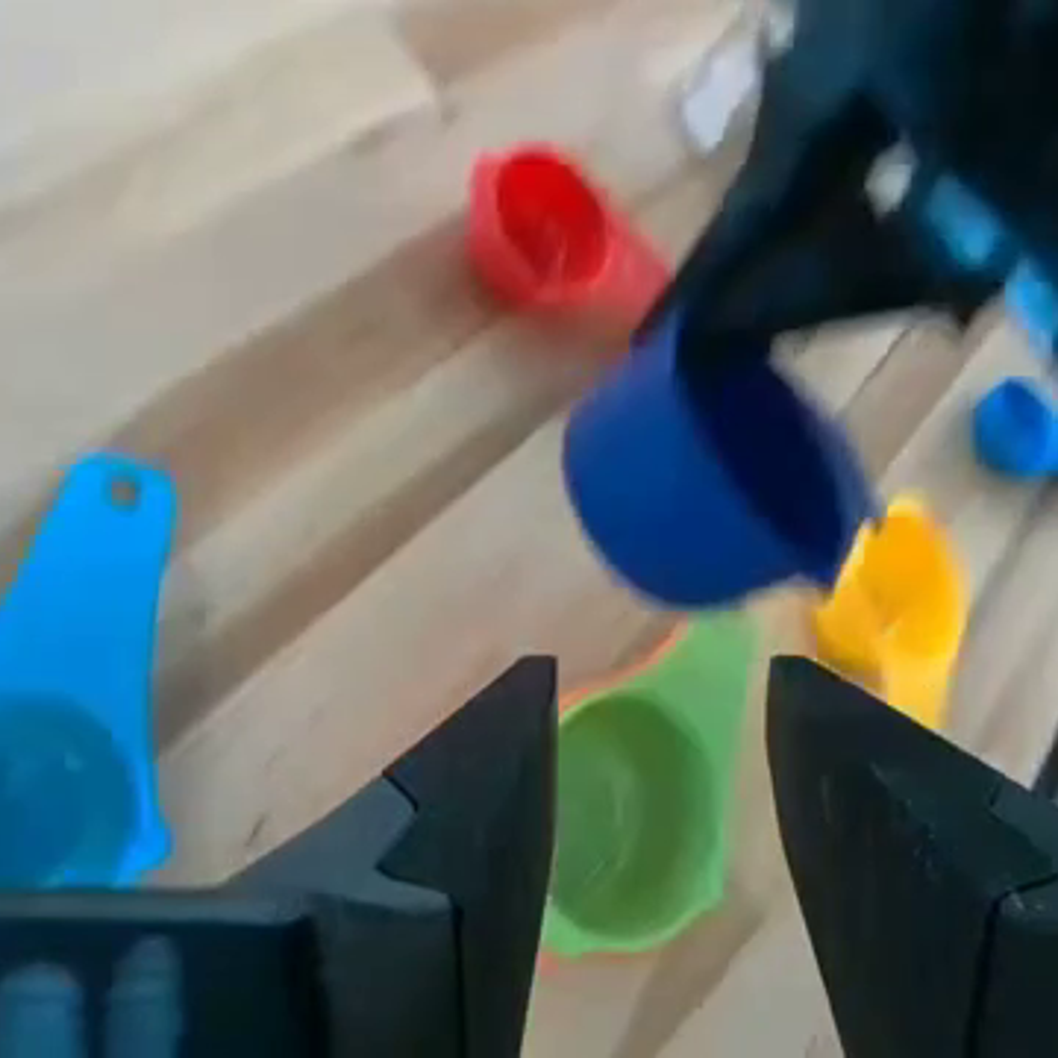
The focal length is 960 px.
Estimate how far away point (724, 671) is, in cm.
40.0
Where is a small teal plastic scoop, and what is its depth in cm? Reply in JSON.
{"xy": [4, 792], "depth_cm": 24.9}
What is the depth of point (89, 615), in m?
0.254
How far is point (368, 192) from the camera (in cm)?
36.3
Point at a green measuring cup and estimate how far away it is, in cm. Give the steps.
Position in the image: (650, 730)
Endpoints: (622, 950), (661, 650)
Span in the image = √((661 - 622)² + (950 - 650)²) = 303 px
Actual span ≈ 11.2 cm
Distance = focal length × actual span / span in the image = 960 × 11.2 / 303 = 35.5 cm
